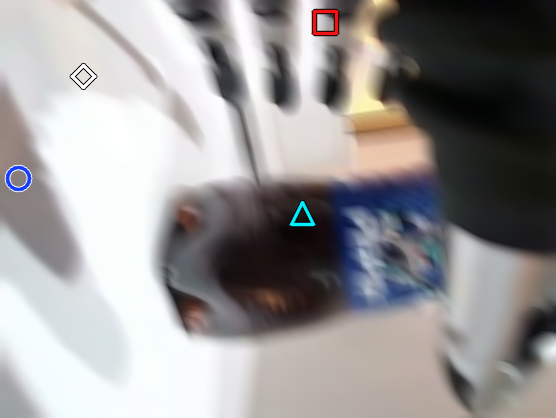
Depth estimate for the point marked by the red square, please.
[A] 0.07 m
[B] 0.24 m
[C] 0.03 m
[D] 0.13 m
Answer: D
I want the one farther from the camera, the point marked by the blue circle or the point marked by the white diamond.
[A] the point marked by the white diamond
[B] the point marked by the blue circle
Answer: A
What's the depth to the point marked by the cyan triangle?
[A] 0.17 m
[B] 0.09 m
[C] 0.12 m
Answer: C
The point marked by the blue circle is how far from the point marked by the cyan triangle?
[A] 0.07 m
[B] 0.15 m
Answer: A
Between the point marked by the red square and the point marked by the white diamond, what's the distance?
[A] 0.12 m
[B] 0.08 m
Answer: B
